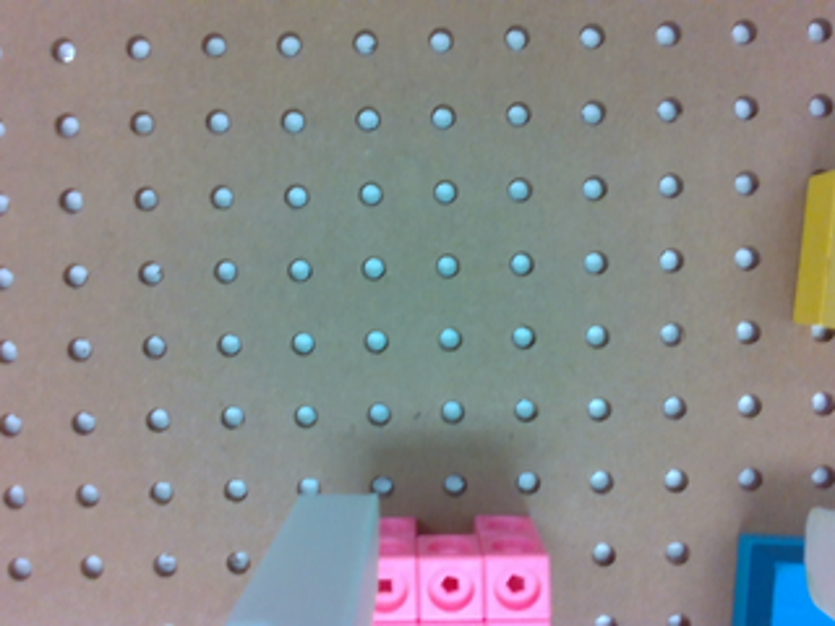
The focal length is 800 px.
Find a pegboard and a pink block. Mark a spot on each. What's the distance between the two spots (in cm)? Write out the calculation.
Pegboard: at (624, 163), depth ≈ 27.1 cm
Pink block: at (450, 564), depth ≈ 23.8 cm
Offset in the image plane ≈ 13.9 cm
Depth offset = 27.1 - 23.8 = 3.3 cm
Distance = √(offset in the image plane² + depth offset²) = √(13.9² + 3.3²) = 14.3 cm
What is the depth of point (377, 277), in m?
0.274
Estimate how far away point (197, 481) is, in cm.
27.7
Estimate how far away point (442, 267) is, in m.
0.275
